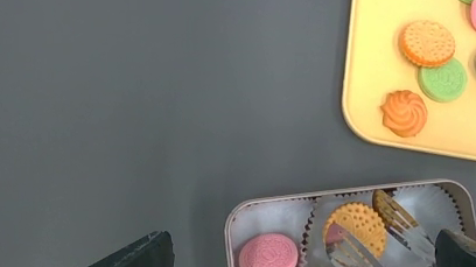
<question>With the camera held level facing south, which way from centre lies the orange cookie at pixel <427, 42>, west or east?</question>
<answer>West.</answer>
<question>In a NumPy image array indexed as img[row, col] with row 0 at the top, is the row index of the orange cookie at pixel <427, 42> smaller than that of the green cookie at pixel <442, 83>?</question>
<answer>Yes.</answer>
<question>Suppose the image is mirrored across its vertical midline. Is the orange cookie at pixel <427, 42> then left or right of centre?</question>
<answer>Left.</answer>
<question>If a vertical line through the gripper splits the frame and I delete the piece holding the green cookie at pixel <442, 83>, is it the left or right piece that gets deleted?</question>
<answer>Right.</answer>
